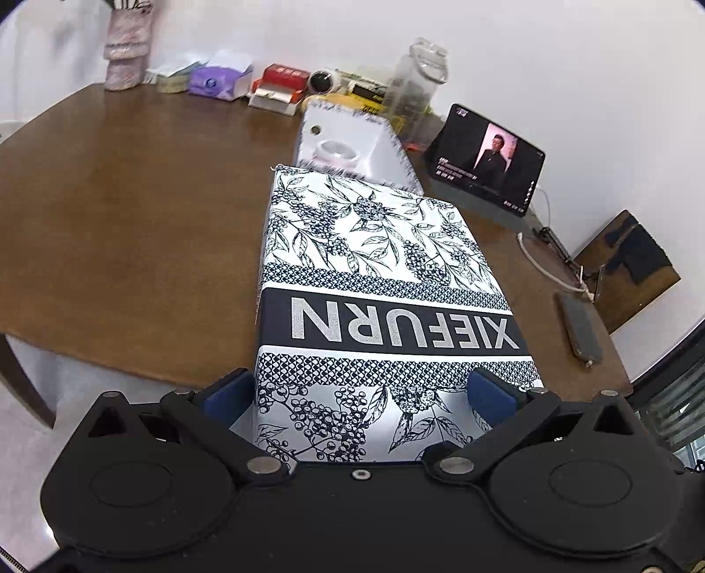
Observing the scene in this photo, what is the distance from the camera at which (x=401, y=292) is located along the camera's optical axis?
0.169 metres

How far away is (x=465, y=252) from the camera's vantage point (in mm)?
217

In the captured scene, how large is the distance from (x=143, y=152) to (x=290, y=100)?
0.368 metres

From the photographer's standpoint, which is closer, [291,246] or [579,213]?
[291,246]

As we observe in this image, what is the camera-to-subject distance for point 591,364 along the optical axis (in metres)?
0.452

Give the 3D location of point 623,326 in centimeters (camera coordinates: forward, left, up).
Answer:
(95.8, -100.7, -13.6)

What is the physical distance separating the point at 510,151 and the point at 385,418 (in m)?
0.754

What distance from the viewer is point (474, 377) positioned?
13.1cm

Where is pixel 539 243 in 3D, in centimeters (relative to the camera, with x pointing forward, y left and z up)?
(68.5, -41.7, 11.0)

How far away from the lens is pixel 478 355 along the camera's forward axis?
157mm

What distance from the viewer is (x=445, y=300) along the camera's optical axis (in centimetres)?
17.7

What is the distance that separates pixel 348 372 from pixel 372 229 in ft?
0.318

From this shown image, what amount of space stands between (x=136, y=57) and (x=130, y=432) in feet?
3.014

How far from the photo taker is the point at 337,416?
0.119 m

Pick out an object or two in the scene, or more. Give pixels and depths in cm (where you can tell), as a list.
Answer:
- tablet (485, 163): 68.2 cm
- printed lid (388, 318): 15.5 cm
- tall clear jar (414, 84)
- open box (353, 146): 57.7 cm
- bench (124, 212): 32.0 cm

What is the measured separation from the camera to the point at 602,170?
90.3 centimetres

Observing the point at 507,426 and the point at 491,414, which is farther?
the point at 491,414

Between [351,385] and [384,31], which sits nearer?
[351,385]
